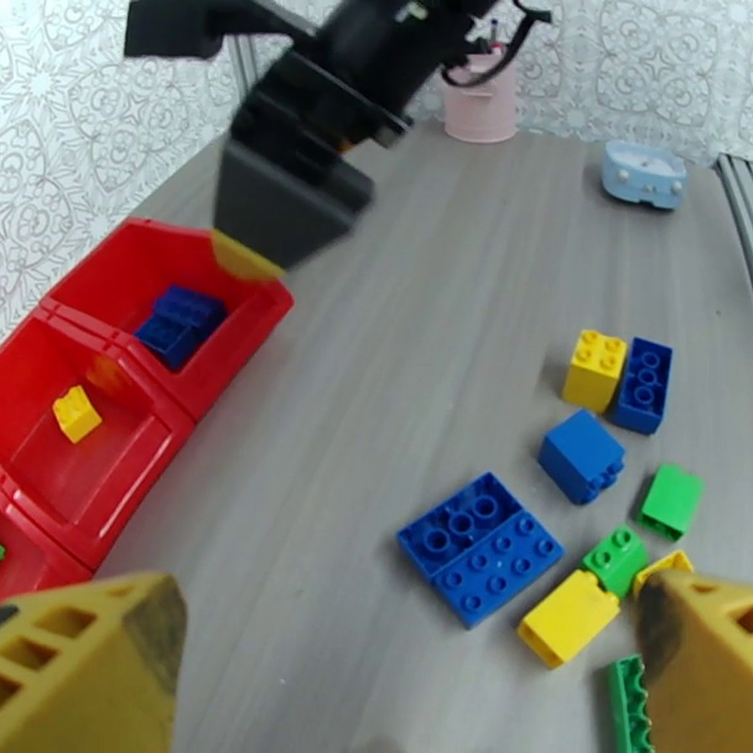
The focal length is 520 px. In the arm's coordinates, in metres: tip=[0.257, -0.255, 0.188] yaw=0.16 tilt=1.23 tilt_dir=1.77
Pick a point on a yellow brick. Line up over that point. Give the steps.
Yellow brick: pixel (576, 609)
Going straight down, the gripper lands at: (436, 697)
Offset right in the image ≈ 0.070 m
Offset up in the image ≈ 0.034 m
Image right, in the arm's axes = (cos(yaw), sin(yaw)) = (cos(0.16), sin(0.16)) = (0.987, 0.159)
Image up, in the arm's axes = (-sin(yaw), cos(yaw)) = (-0.159, 0.987)
Move = offset right · image right + offset up · image up = 0.070 · (0.987, 0.159) + 0.034 · (-0.159, 0.987) = (0.064, 0.045) m
Target = tip + move = (0.257, -0.255) + (0.064, 0.045) = (0.321, -0.210) m
Distance to move = √(0.064² + 0.045²) = 0.078 m
Lined up to begin with (within 0.02 m)? 0.078 ≥ 0.02, so no
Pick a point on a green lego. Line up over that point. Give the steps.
Green lego: pixel (665, 513)
Going straight down, the gripper lands at: (436, 697)
Offset right in the image ≈ 0.137 m
Offset up in the image ≈ 0.086 m
Image right, in the arm's axes = (cos(yaw), sin(yaw)) = (cos(0.16), sin(0.16)) = (0.987, 0.159)
Image up, in the arm's axes = (-sin(yaw), cos(yaw)) = (-0.159, 0.987)
Move = offset right · image right + offset up · image up = 0.137 · (0.987, 0.159) + 0.086 · (-0.159, 0.987) = (0.122, 0.107) m
Target = tip + move = (0.257, -0.255) + (0.122, 0.107) = (0.379, -0.148) m
Distance to move = √(0.122² + 0.107²) = 0.162 m
Lined up to begin with (within 0.02 m)? 0.162 ≥ 0.02, so no
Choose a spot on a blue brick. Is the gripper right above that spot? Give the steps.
Blue brick: pixel (476, 548)
Going straight down, the gripper lands at: (436, 697)
Offset right in the image ≈ 0.024 m
Offset up in the image ≈ 0.077 m
Image right, in the arm's axes = (cos(yaw), sin(yaw)) = (cos(0.16), sin(0.16)) = (0.987, 0.159)
Image up, in the arm's axes = (-sin(yaw), cos(yaw)) = (-0.159, 0.987)
Move = offset right · image right + offset up · image up = 0.024 · (0.987, 0.159) + 0.077 · (-0.159, 0.987) = (0.011, 0.080) m
Target = tip + move = (0.257, -0.255) + (0.011, 0.080) = (0.268, -0.175) m
Distance to move = √(0.011² + 0.080²) = 0.081 m
Lined up (within 0.02 m)? 0.081 ≥ 0.02, so no
